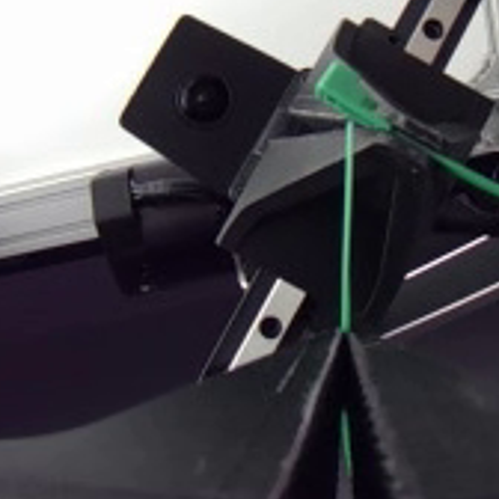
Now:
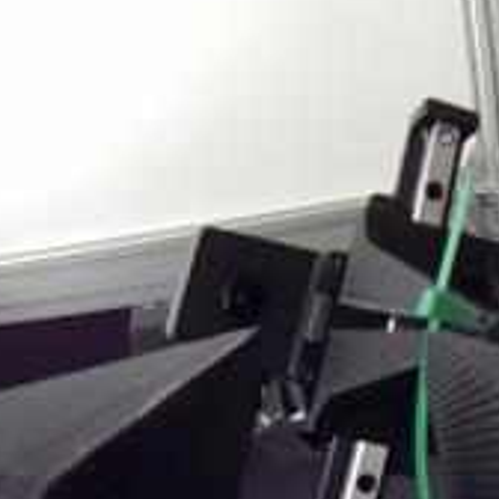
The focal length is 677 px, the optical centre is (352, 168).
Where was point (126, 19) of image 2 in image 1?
out of view
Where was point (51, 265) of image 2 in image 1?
[60, 190]
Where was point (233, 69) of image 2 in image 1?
out of view
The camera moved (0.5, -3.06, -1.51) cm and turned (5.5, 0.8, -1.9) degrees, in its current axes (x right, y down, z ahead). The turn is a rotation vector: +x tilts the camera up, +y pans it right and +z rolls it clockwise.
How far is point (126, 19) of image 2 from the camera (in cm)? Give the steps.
In image 1: out of view, so can't triangulate
Estimated depth ≈ 75.1 cm
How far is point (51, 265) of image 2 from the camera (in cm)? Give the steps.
In image 1: (60, 190)
Lens distortion: too large to triangulate
Estimated depth ≈ 73.2 cm
